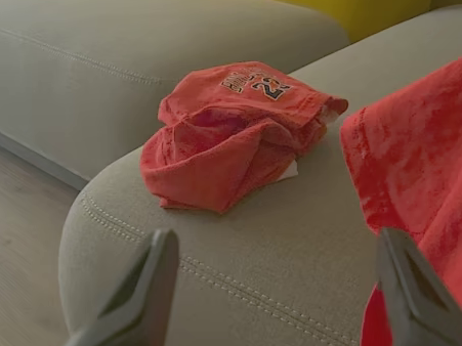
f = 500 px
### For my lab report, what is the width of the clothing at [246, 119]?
166 mm

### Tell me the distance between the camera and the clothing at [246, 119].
418 mm

